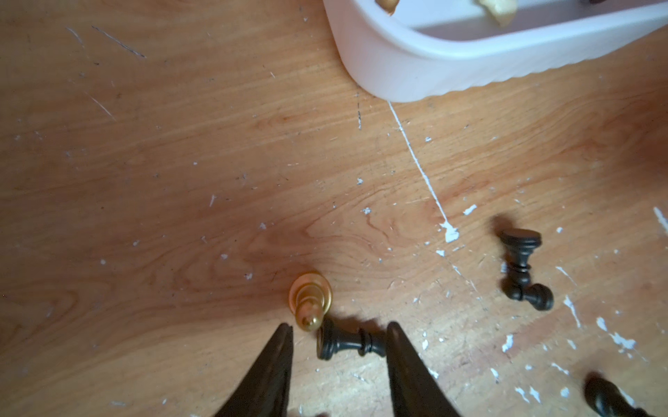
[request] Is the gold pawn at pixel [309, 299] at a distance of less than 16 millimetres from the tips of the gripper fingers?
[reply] Nope
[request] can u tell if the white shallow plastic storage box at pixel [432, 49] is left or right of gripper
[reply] Right
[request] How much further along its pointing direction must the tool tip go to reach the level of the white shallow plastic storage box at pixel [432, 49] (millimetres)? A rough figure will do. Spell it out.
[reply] Forty-five millimetres
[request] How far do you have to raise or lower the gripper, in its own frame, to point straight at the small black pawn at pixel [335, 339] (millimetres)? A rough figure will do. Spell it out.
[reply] Thirty-two millimetres down
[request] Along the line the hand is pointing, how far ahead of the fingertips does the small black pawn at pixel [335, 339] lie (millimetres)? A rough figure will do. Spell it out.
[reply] Nineteen millimetres
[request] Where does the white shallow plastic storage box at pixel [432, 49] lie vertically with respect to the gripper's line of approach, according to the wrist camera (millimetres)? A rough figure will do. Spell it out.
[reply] Ninety-six millimetres up
